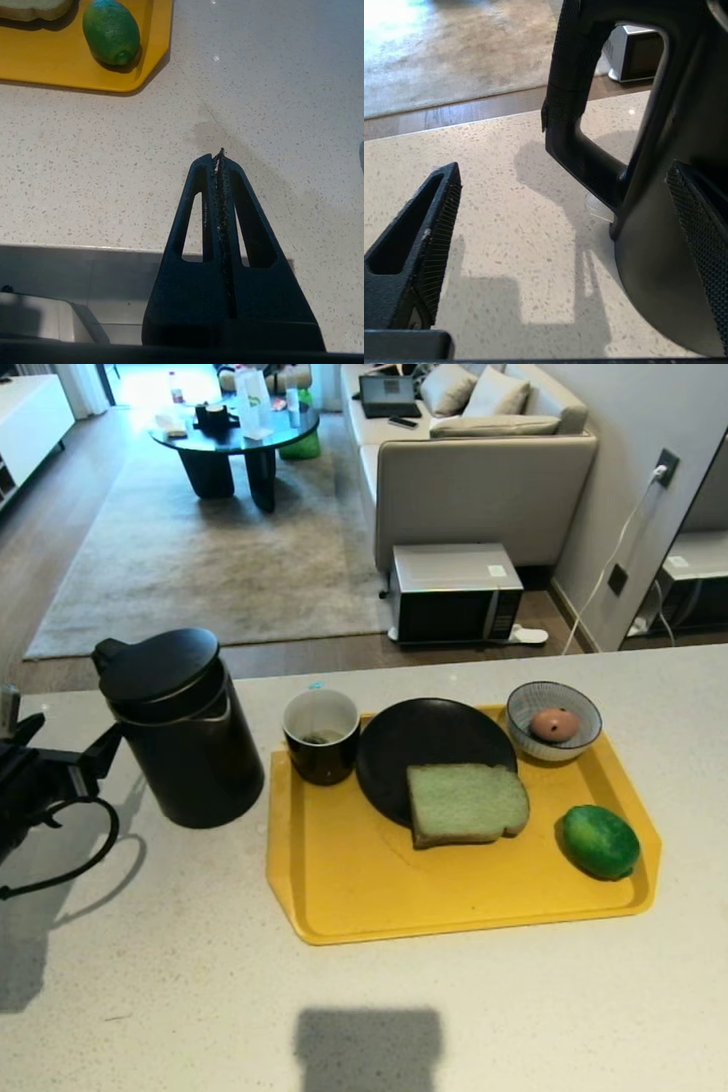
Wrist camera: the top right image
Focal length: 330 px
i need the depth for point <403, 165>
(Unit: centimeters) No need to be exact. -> 30
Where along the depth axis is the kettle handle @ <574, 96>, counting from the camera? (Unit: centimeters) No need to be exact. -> 17
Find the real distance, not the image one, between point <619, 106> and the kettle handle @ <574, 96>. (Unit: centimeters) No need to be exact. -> 18
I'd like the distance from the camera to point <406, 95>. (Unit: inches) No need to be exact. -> 70
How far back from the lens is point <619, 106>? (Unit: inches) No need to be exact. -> 13
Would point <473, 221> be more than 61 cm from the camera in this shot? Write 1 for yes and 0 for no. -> 0
